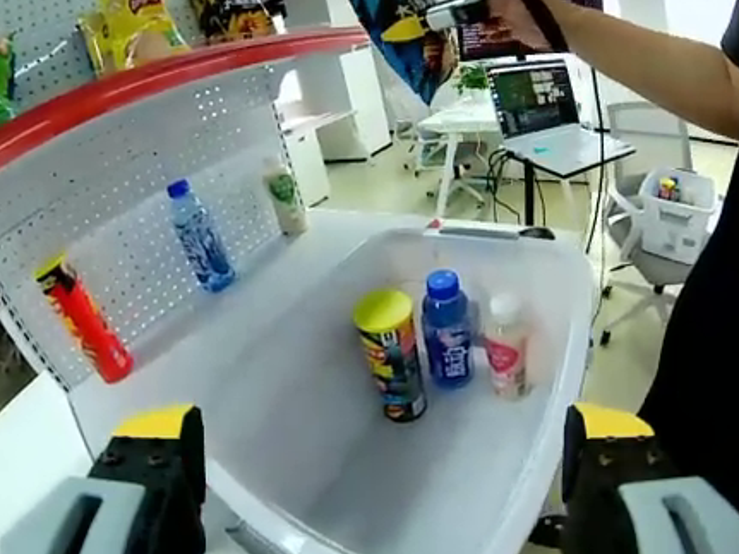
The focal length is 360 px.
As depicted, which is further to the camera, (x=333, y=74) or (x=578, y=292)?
(x=333, y=74)

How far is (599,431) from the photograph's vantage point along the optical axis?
3.19 inches

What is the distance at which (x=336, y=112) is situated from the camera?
4.068 metres

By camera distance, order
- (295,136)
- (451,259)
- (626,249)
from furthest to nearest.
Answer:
(295,136) → (626,249) → (451,259)

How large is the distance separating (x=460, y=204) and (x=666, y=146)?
1.775 metres

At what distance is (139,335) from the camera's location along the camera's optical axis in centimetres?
55.5

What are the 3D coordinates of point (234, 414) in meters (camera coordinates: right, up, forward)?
(-0.140, -0.144, 0.338)

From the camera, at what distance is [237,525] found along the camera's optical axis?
0.244 meters

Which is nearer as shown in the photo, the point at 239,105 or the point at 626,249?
the point at 239,105

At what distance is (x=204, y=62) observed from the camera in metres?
0.321

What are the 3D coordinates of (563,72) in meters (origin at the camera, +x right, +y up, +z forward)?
(0.625, 0.642, 0.904)

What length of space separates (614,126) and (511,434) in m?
1.307

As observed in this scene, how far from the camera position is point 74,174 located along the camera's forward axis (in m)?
0.433

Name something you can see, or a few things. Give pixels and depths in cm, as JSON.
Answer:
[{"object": "white shopping basket", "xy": [336, 457], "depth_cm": 46.8}, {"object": "yellow-lidded chip can", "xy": [390, 354], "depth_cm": 41.8}, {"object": "pink bottle", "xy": [504, 343], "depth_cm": 42.3}, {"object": "blue bottle", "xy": [446, 328], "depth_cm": 45.3}, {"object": "red shelf", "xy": [131, 88], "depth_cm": 26.4}]

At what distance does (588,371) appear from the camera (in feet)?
4.124

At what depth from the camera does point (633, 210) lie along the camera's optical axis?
1.004 meters

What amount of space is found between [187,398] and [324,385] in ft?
0.605

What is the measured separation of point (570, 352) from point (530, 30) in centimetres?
33.5
